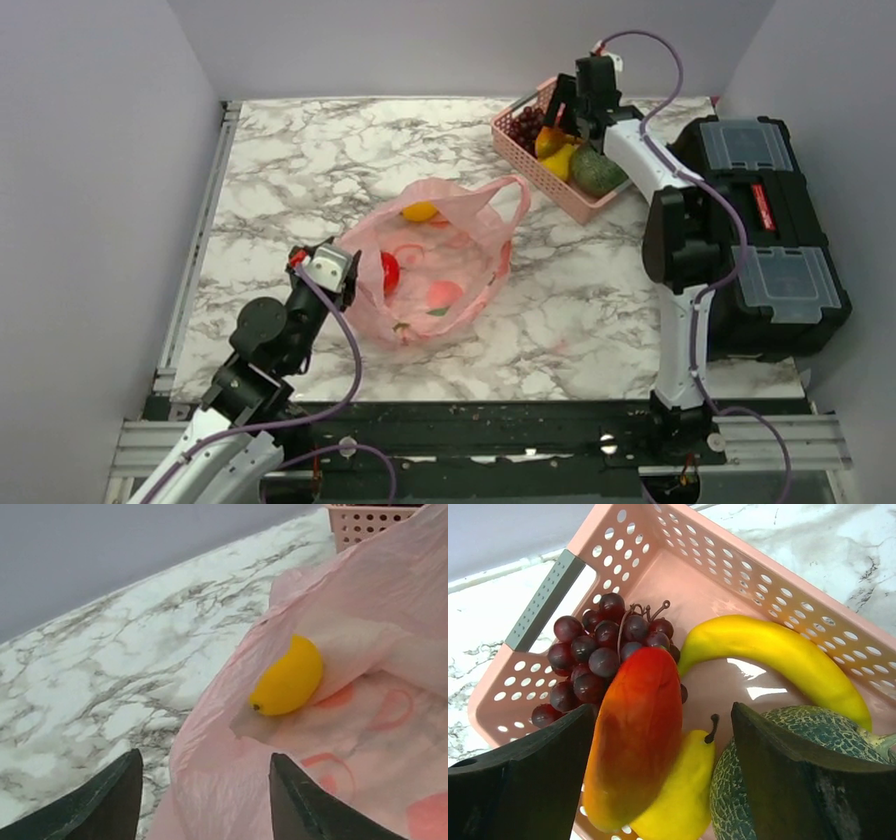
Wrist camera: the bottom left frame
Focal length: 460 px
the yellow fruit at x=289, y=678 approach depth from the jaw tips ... 20.2cm
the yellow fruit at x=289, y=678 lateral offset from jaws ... 6.4cm to the right
